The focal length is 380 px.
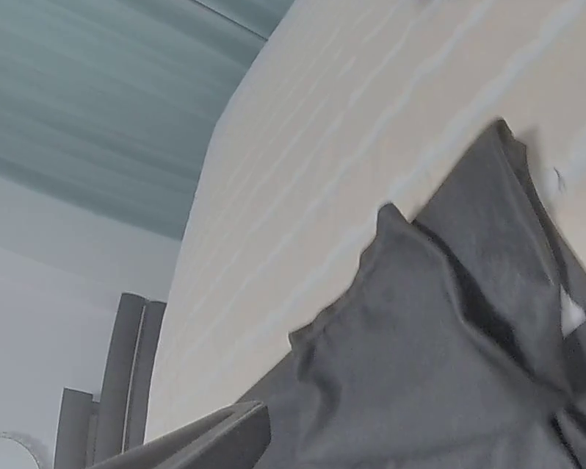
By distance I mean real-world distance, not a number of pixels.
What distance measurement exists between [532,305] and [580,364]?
0.031 meters

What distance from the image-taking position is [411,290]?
19.3 cm

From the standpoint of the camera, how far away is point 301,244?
14.24 inches

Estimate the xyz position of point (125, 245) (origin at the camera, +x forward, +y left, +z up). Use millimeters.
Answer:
(2582, 1111, -78)

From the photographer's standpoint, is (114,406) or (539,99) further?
(114,406)

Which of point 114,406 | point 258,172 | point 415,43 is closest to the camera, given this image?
point 415,43

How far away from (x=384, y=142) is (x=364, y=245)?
8.3 cm

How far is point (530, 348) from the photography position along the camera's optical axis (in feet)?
0.388

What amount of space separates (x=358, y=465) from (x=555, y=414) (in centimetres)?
12.2

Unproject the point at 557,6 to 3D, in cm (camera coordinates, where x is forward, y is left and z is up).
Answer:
(15.7, -14.0, 13.3)

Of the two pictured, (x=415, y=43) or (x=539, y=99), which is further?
(x=415, y=43)

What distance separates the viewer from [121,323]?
7.516 ft

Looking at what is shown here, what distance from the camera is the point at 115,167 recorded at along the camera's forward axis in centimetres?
221.5

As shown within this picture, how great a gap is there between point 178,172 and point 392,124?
2108 mm

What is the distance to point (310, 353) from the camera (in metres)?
0.250

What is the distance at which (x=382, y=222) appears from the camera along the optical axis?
0.216 metres

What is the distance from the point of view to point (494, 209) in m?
0.152

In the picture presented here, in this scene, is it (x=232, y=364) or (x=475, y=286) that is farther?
(x=232, y=364)

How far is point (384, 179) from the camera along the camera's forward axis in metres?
0.263

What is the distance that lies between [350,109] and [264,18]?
1376 millimetres

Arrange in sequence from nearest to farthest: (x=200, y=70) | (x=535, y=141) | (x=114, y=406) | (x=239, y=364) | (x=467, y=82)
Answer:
(x=535, y=141) < (x=467, y=82) < (x=239, y=364) < (x=200, y=70) < (x=114, y=406)

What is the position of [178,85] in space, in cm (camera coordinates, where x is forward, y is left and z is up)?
(178.1, 56.4, 67.6)

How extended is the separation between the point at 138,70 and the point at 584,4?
192.1 cm
